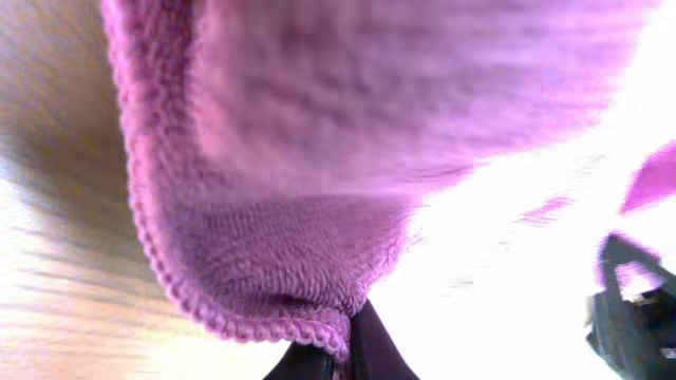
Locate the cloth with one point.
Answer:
[306, 201]

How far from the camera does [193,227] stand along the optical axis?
7.4cm

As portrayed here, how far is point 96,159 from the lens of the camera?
62mm

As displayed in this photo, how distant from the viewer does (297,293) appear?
87 millimetres

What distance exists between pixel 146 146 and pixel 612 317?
0.236 metres

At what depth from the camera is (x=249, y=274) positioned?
82mm

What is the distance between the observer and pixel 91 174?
0.063 m

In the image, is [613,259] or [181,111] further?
[613,259]

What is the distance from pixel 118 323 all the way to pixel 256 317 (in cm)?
3.7

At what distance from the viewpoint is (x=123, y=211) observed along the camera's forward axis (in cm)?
7.1

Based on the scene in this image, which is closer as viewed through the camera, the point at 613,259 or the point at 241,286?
the point at 241,286

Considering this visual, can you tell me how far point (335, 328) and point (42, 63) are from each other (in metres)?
0.070

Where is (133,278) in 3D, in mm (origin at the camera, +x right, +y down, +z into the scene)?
(-50, 21, 82)

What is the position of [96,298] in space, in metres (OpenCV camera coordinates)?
(-0.058, 0.025, 0.080)

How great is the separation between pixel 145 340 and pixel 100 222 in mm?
45

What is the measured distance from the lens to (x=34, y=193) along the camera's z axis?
61mm

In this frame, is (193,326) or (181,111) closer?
(181,111)

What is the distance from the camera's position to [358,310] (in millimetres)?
80
